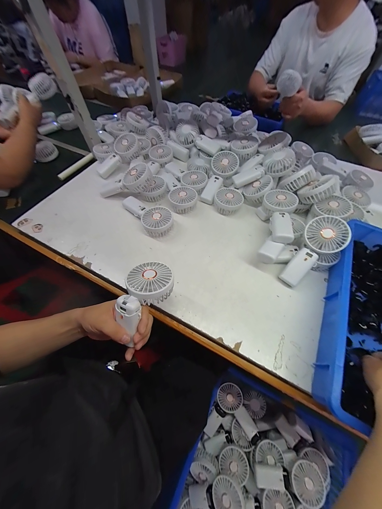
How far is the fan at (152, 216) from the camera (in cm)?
50.5
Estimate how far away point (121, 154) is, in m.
0.602
